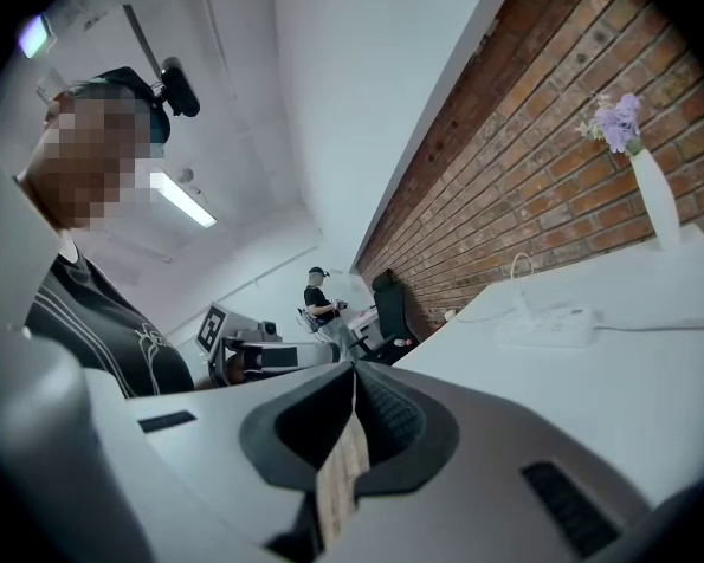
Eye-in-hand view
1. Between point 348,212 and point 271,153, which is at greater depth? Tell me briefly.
Point 271,153 lies farther out.
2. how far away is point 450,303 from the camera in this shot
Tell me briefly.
Looks like 1.11 meters.
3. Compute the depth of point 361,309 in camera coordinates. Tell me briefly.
2.92 meters.
